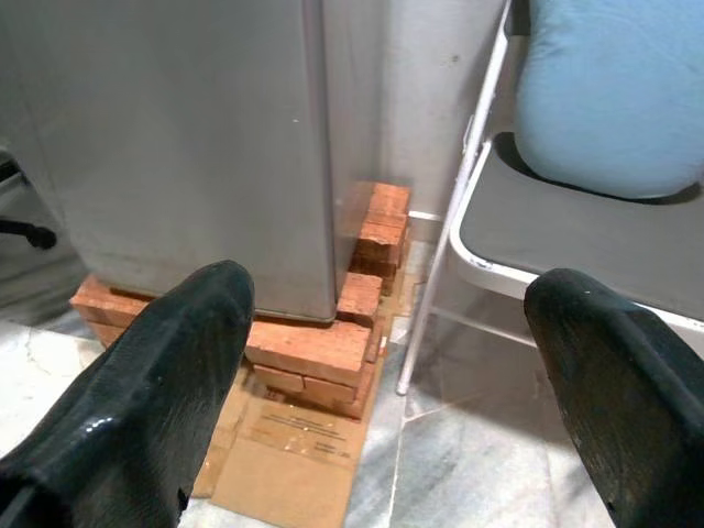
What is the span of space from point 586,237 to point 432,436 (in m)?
0.46

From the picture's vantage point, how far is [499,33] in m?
0.68

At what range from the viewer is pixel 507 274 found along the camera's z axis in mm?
568

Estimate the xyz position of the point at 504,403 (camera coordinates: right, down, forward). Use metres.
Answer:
(0.304, 0.284, 0.874)

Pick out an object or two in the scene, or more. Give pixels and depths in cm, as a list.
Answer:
- bricks (320, 347): 75.8 cm

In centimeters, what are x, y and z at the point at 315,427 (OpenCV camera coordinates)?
(-6.7, 32.1, 84.8)

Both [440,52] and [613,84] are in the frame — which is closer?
[613,84]

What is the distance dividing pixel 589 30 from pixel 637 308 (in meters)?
0.65

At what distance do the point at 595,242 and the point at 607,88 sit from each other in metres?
0.21

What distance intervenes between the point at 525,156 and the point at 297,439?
64.0 cm

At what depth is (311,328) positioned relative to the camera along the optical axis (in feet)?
2.56

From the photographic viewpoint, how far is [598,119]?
2.026ft

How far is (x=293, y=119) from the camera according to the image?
0.48 m

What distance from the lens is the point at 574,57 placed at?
0.60 m

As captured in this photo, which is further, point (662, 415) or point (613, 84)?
point (613, 84)

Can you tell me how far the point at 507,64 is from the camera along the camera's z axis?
0.71m

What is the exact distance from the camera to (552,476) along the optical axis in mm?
785
